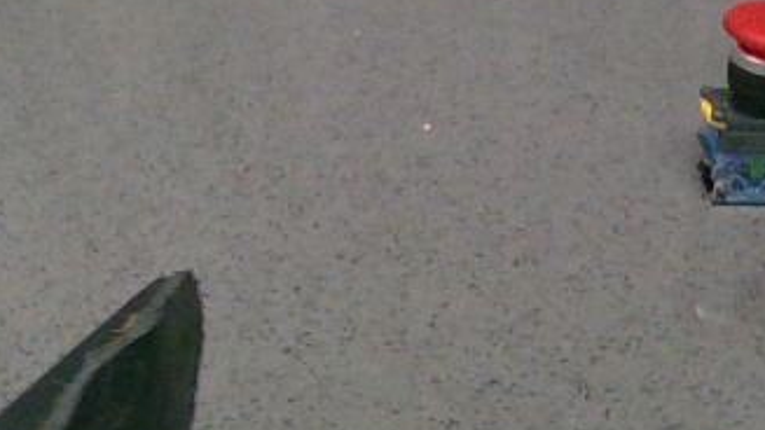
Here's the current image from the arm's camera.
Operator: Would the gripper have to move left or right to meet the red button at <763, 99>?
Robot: right
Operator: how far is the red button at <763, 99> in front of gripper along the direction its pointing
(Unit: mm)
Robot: 227
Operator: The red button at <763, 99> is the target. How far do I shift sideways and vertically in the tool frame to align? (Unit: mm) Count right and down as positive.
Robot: [115, 107]
